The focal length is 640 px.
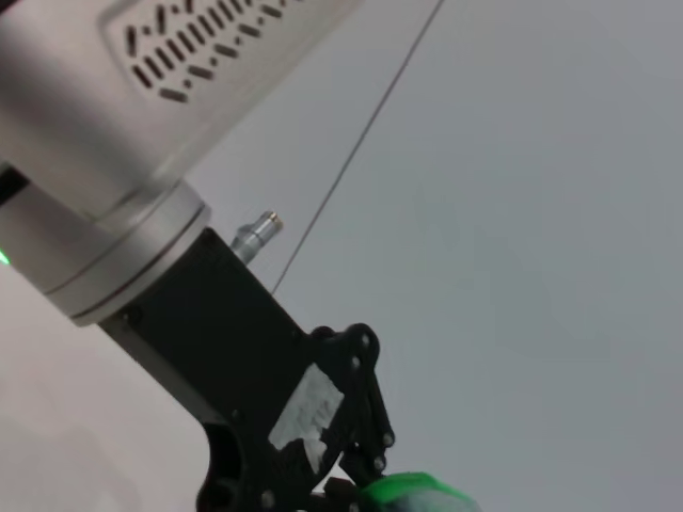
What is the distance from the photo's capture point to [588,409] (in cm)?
43.4

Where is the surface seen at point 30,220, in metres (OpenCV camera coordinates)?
(-0.075, -0.009, 0.154)

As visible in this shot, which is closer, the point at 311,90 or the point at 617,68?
the point at 617,68

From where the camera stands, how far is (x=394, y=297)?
542 mm

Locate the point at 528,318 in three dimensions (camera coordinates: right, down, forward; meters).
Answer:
(0.130, 0.044, 0.466)

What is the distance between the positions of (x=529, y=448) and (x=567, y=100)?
0.247m

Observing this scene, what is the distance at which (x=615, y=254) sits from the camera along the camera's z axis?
43.0 centimetres

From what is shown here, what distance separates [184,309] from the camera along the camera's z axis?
173 millimetres

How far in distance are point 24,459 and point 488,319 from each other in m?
0.317

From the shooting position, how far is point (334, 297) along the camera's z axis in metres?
0.584

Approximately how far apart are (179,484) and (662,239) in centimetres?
33.7

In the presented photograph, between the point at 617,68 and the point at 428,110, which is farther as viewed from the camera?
the point at 428,110

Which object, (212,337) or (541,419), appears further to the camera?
(541,419)

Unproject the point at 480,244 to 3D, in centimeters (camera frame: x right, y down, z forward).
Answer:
(10.1, -1.0, 49.4)

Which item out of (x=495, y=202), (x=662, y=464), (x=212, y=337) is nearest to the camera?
(x=212, y=337)

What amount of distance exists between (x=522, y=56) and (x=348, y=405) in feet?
1.198

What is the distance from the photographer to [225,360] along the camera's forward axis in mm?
179

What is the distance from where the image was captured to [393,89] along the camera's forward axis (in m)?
0.557

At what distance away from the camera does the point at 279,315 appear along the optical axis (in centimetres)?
19.0

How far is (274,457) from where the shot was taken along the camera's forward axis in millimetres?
186

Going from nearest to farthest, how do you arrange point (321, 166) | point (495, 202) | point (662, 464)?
point (662, 464) → point (495, 202) → point (321, 166)

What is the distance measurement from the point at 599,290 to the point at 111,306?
1.163ft

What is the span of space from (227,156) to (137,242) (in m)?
0.537
